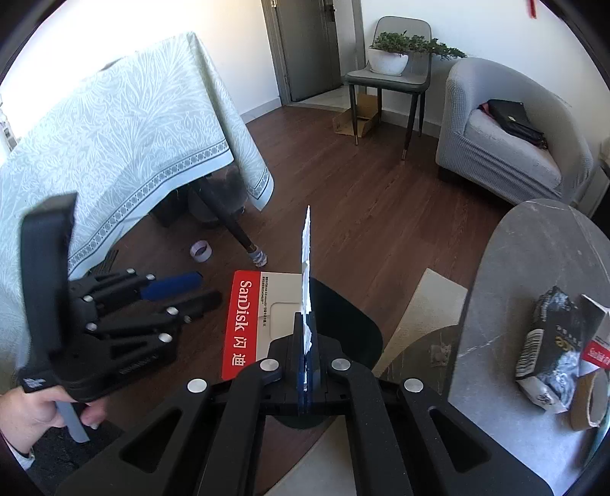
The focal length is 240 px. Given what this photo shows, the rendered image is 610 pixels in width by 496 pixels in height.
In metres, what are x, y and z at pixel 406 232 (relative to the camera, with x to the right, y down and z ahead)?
(0.377, -0.092, 0.809)

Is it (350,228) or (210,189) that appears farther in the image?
(350,228)

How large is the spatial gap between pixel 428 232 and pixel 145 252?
124.7 cm

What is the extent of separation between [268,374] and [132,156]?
16.02 inches

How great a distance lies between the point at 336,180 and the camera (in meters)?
1.038

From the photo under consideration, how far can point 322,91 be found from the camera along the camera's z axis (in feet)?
6.687

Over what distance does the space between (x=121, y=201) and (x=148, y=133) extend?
0.410ft

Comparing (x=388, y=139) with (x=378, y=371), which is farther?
(x=388, y=139)

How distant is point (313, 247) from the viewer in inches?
32.43

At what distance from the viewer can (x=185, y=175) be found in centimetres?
37.8

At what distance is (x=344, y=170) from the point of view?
1.082m

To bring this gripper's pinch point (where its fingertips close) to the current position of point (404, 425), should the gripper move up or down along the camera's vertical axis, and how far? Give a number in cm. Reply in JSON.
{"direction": "down", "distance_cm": 1.7}

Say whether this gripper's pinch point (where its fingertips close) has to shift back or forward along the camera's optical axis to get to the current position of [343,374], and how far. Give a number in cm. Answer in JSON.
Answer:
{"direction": "back", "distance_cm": 5.4}

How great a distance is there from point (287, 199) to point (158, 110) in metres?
0.743

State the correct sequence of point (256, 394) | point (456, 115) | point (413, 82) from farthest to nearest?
1. point (413, 82)
2. point (456, 115)
3. point (256, 394)

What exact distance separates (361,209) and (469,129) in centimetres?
58.3

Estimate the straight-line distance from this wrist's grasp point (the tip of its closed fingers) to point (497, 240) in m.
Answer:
0.164

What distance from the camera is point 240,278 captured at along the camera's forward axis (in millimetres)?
145

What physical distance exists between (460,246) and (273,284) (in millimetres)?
848

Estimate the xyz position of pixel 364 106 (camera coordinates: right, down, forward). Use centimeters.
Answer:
(41.9, -105.2, 134.7)

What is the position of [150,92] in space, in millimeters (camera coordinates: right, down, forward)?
(-249, -266, 244)

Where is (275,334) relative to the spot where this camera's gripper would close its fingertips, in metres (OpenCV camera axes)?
(-0.017, 0.006, -0.005)

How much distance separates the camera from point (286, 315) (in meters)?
0.132

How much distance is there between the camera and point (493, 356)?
0.096m

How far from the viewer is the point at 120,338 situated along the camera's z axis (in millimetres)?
106

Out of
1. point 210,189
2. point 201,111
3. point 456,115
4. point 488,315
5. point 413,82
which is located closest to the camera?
point 488,315
